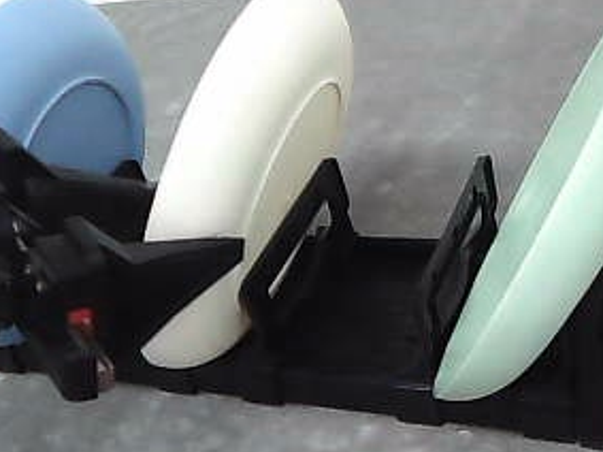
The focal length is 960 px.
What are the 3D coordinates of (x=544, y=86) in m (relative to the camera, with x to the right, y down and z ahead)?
(0.159, -0.090, 0.637)

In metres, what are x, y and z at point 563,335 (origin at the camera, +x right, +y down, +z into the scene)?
(0.103, 0.043, 0.371)

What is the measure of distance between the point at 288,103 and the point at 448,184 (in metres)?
0.200

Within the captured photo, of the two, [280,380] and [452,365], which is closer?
[452,365]

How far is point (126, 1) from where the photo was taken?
98.4 centimetres

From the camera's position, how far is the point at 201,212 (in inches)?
15.77

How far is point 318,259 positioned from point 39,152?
0.502ft

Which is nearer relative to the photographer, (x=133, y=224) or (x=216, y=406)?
(x=133, y=224)

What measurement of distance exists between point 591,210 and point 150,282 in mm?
178

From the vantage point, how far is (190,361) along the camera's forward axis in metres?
0.458

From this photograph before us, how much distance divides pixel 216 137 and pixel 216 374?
0.150 meters

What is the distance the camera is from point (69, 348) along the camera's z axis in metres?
0.371

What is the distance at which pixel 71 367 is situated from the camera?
366 millimetres

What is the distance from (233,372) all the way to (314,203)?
0.311ft

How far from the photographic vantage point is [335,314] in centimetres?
51.2

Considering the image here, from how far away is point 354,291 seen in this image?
1.712 ft

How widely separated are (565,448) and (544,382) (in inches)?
1.21

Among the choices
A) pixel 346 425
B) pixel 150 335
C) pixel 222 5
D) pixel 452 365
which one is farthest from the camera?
pixel 222 5

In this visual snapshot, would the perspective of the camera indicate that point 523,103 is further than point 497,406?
Yes

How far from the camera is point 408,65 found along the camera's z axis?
2.346ft

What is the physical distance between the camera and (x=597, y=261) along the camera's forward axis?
320mm

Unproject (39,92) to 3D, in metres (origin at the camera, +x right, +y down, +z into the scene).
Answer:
(-0.128, -0.064, 0.487)

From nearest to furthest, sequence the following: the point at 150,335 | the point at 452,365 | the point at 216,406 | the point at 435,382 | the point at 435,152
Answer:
the point at 452,365 < the point at 435,382 < the point at 150,335 < the point at 216,406 < the point at 435,152
